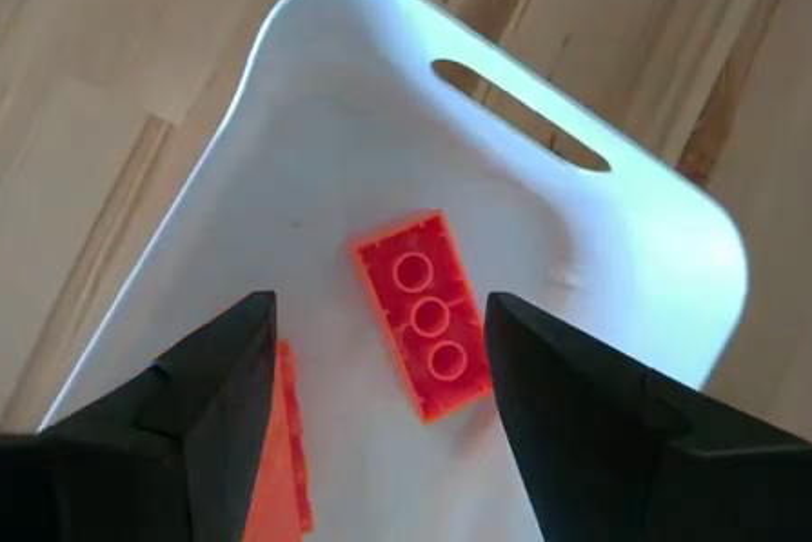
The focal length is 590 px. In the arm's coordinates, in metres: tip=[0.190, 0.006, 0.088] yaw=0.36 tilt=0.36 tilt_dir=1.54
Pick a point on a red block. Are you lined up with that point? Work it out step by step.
Red block: pixel (407, 259)
Spot straight below the gripper: (325, 269)
Error right in the image ≈ 0.024 m
Error up in the image ≈ 0.005 m
Image right, in the arm's axes = (cos(yaw), sin(yaw)) = (cos(0.36), sin(0.36)) = (0.936, 0.352)
Image up, in the arm's axes = (-sin(yaw), cos(yaw)) = (-0.352, 0.936)
Move = error right · image right + error up · image up = 0.024 · (0.936, 0.352) + 0.005 · (-0.352, 0.936) = (0.021, 0.013) m
Target = tip + move = (0.190, 0.006) + (0.021, 0.013) = (0.211, 0.019) m
Distance to move = √(0.021² + 0.013²) = 0.025 m
Lined up (within 0.02 m)? 0.025 ≥ 0.02, so no
